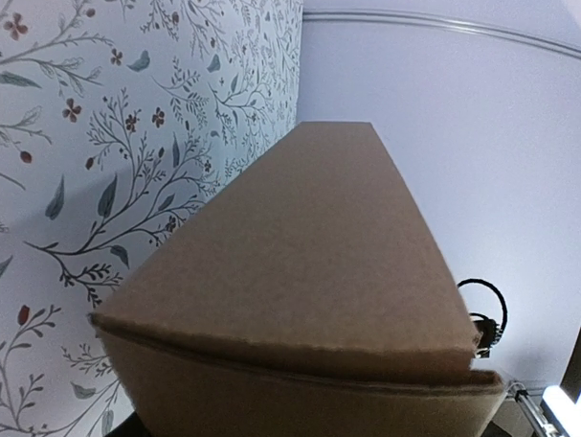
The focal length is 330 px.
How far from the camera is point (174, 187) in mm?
283

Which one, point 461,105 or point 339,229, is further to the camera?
point 461,105

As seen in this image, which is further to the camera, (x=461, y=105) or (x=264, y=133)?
(x=461, y=105)

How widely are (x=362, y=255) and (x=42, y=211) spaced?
170 millimetres

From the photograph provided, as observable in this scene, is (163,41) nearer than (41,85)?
No

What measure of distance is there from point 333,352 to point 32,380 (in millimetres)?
193

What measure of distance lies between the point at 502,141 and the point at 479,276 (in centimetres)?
36.0

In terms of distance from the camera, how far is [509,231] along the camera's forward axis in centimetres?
72.9

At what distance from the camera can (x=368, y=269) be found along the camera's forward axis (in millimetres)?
63

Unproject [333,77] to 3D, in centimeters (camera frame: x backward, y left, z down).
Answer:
(-79.0, -11.3, -36.6)

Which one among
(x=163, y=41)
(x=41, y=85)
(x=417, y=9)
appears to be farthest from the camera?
(x=417, y=9)

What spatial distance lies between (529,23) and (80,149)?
39.61 inches

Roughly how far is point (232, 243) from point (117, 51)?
19.3 centimetres

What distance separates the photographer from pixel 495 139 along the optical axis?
72.0 cm

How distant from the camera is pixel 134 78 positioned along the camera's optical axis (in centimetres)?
20.6

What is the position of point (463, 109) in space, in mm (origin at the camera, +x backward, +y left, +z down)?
(-731, -448, -279)

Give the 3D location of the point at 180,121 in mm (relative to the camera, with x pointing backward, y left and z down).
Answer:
(-279, 101, -89)

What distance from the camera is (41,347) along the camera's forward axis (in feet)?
0.465

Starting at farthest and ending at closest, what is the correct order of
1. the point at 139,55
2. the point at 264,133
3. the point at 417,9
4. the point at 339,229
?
the point at 417,9 → the point at 264,133 → the point at 139,55 → the point at 339,229

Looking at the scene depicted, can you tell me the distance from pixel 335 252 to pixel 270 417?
0.118 ft

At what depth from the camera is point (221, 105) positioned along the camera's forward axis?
1.177ft

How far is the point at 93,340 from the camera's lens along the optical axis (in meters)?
0.187

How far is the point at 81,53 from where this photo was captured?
0.498 ft
